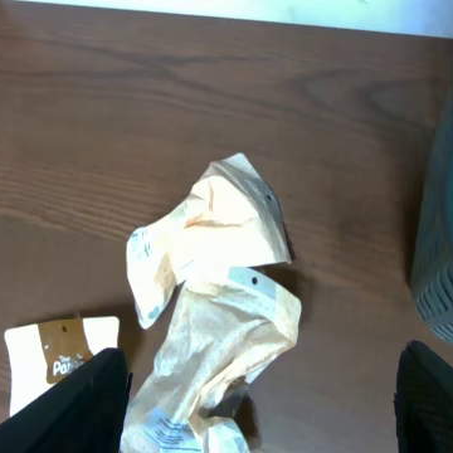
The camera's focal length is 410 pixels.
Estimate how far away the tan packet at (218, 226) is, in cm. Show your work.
Actual size ≈ 17.7 cm
Opposite edges: (127, 269), (275, 200)
Size in the image = √((275 - 127)² + (269 - 200)²) = 163 px
Depth = focal length · actual size / size in the image = 410 · 17.7 / 163 = 44.5 cm
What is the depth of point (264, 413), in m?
0.401
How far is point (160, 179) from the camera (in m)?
0.507
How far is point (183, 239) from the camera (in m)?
0.423
